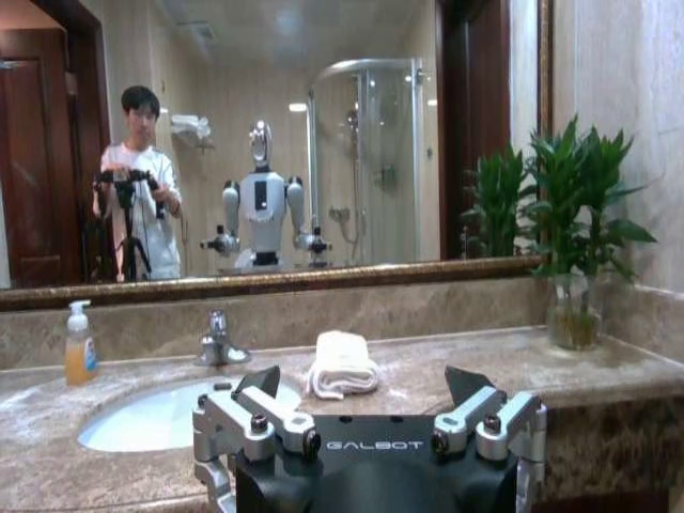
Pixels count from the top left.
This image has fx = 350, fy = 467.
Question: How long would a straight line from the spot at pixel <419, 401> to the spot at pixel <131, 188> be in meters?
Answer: 1.89

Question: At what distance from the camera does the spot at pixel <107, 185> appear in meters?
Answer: 1.84

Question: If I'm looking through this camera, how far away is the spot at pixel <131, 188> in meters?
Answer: 1.87

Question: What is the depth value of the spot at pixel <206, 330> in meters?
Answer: 0.88

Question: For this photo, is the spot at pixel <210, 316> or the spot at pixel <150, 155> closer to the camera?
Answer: spot at pixel <210, 316>

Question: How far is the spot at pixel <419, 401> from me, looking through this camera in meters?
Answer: 0.62

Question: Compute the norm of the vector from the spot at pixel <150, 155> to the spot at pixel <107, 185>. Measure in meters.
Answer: 0.27

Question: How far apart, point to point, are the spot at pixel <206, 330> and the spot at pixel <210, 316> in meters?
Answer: 0.04

